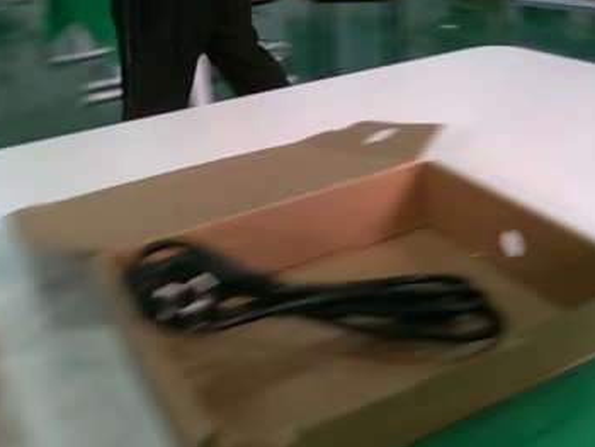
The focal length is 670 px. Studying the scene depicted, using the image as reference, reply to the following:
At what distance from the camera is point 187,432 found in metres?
0.250

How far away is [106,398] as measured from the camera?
34.7 centimetres

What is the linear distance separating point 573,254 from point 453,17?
147.92 inches

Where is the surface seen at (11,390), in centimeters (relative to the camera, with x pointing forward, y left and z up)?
(35.9, 15.6, -9.1)

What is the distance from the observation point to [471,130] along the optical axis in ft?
2.106

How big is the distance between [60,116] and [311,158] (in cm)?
312.7

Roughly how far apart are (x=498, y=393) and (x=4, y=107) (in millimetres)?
3796

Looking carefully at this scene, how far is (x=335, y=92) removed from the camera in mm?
768

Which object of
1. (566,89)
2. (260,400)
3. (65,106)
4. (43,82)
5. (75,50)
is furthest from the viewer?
(75,50)

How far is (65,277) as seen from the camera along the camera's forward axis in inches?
18.08

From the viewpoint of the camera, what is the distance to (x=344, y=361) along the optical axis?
0.354m

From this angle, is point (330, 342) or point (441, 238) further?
point (441, 238)

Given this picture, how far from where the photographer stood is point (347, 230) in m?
0.452

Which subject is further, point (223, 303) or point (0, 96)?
point (0, 96)

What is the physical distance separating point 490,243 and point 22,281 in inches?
12.37

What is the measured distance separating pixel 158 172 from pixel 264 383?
313 mm

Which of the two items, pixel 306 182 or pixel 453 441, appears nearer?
pixel 453 441

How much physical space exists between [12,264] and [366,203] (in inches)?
10.15

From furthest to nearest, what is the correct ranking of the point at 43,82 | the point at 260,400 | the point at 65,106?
the point at 43,82 > the point at 65,106 > the point at 260,400

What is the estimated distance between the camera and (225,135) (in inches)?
26.87

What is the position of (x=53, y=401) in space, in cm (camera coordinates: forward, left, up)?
(34.8, 12.9, -9.4)

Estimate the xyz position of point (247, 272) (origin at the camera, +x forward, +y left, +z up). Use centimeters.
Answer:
(33.7, 2.5, -2.5)

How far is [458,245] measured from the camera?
446 mm
